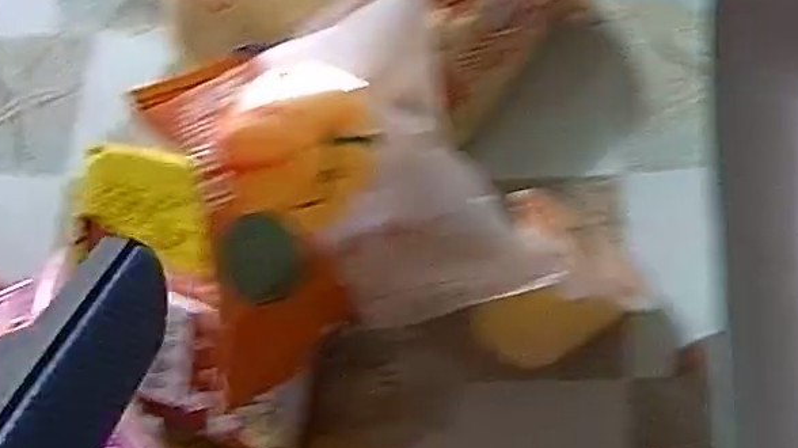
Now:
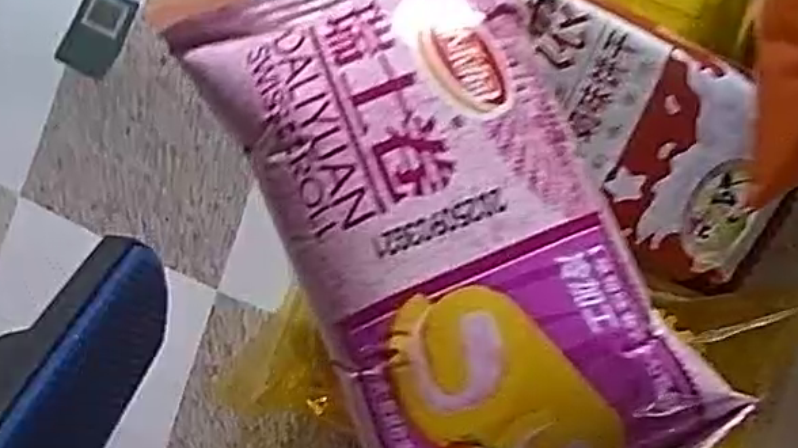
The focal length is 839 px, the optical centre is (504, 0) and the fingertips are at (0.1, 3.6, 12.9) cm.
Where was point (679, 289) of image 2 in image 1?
out of view
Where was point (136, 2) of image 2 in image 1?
out of view
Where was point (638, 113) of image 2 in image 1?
[189, 351]
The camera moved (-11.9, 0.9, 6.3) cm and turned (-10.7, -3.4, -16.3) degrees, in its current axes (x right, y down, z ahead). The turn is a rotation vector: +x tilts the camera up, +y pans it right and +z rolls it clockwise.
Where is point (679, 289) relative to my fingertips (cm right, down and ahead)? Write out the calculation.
Same point in image 1: out of view, so can't triangulate
Estimated depth ≈ 15.7 cm
Right of the camera ≈ 3.5 cm
Down from the camera ≈ 5.7 cm
Offset = (right, down, depth) - fingertips = (3.5, 5.7, 15.7) - (0.1, 3.6, 12.9) = (3.4, 2.1, 2.8) cm
If I closed now, would that point be between the fingertips? no
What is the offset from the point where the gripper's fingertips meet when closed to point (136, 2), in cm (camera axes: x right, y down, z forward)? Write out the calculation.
Same point in image 1: out of view, so can't triangulate
Estimated depth ≈ 21.9 cm
Right of the camera ≈ -10.3 cm
Down from the camera ≈ 0.1 cm
Offset = (right, down, depth) - fingertips = (-10.3, 0.1, 21.9) - (0.1, 3.6, 12.9) = (-10.4, -3.5, 9.0) cm
If I closed now, would that point be between the fingertips? no
